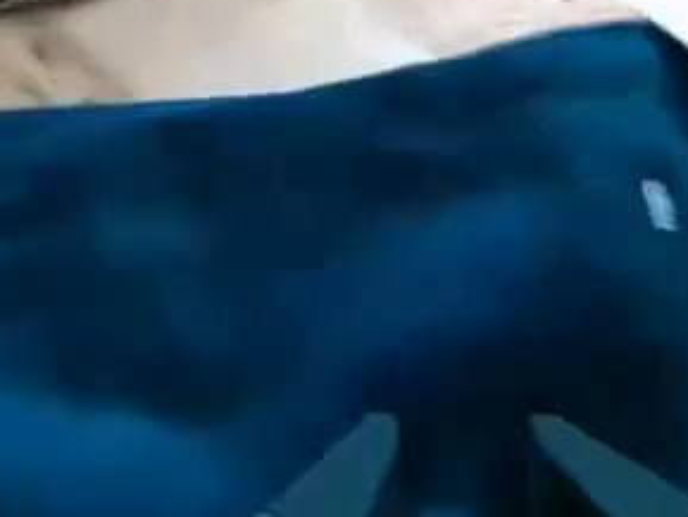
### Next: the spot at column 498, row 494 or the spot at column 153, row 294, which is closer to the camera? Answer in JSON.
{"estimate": "spot at column 498, row 494"}

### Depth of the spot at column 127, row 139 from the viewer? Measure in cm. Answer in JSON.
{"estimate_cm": 14.5}

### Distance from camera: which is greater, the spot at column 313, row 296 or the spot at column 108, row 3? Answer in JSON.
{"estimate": "spot at column 108, row 3"}

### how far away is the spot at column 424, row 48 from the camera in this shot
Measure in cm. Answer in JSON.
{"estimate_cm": 15.0}

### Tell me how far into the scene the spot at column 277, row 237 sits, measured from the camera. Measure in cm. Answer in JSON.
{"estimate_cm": 13.3}

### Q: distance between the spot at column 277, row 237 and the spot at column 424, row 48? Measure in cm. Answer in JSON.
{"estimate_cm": 4.8}

